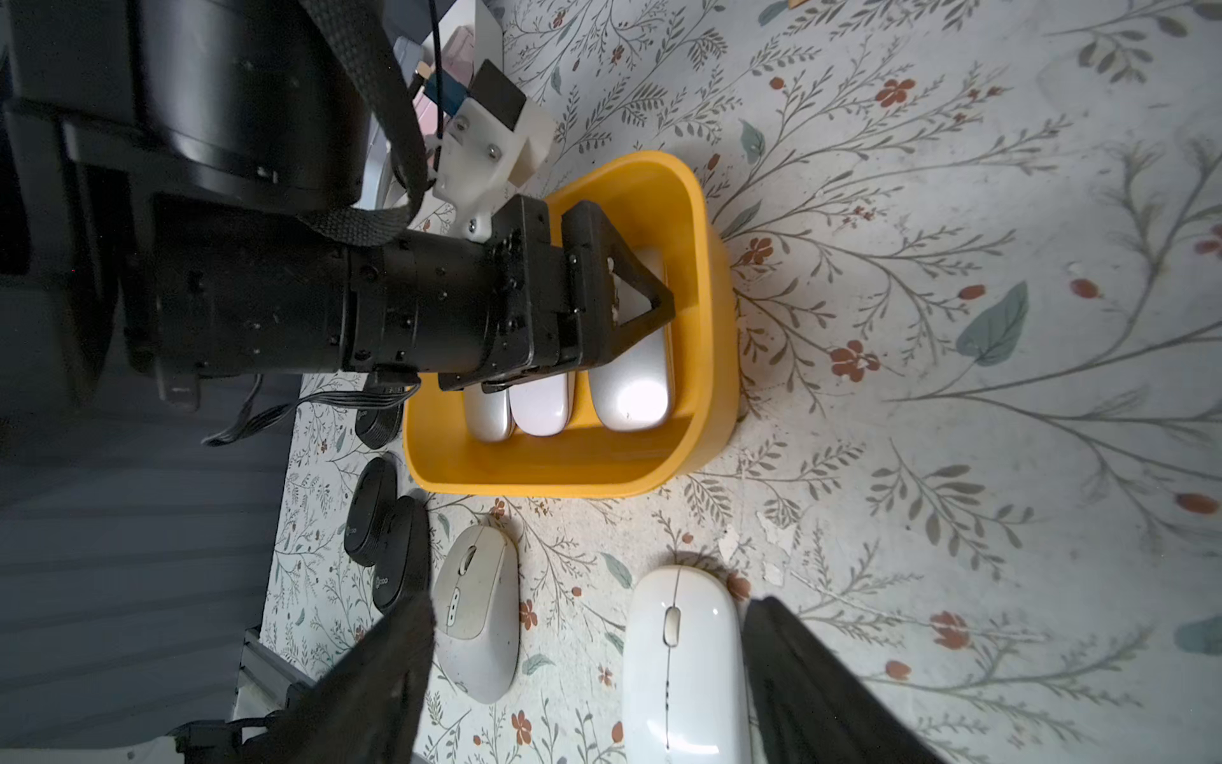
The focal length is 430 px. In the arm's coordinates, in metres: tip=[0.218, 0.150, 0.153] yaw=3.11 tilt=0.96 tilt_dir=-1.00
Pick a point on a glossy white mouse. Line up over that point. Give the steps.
Glossy white mouse: at (685, 661)
Going straight down, the gripper lands at: (790, 560)
Error right in the picture ≈ -0.045 m
Error up in the picture ≈ -0.042 m
Picture right, in the arm's axes = (cos(yaw), sin(yaw)) = (cos(3.11), sin(3.11)) = (-1.000, 0.032)
Picture up, in the arm's axes = (-sin(yaw), cos(yaw)) = (-0.032, -1.000)
Move = error right * picture right + error up * picture up = -0.045 * (-1.000, 0.032) + (-0.042) * (-0.032, -1.000) = (0.046, 0.041) m
New position = tip + move = (0.218, 0.150) + (0.046, 0.041) = (0.264, 0.191) m
Distance to move = sqrt(0.046^2 + 0.041^2) = 0.062 m
Lined up already (within 0.02 m)? 0.062 >= 0.02, so no
